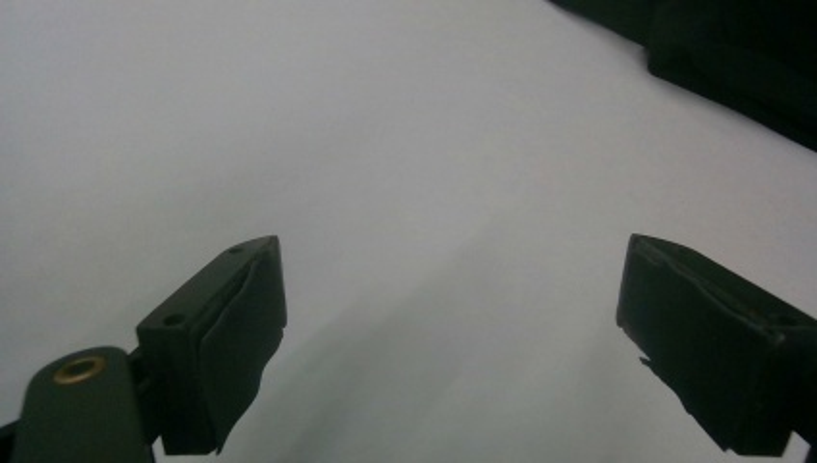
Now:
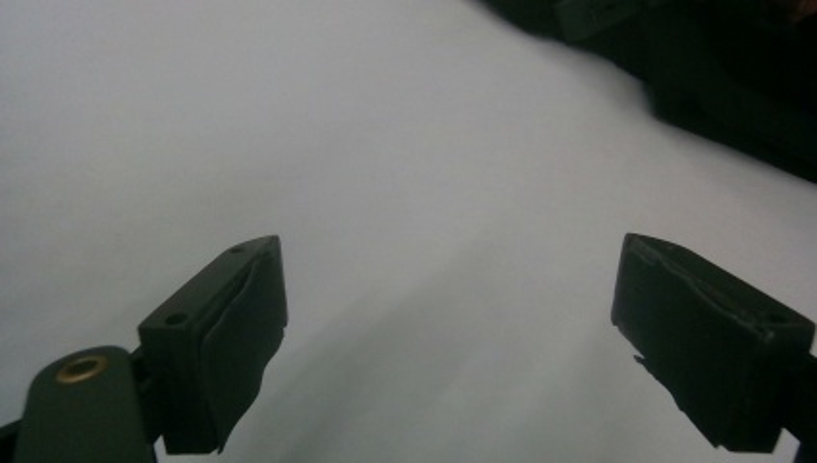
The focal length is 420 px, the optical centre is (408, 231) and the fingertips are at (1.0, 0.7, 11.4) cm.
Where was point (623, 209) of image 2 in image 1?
[628, 202]
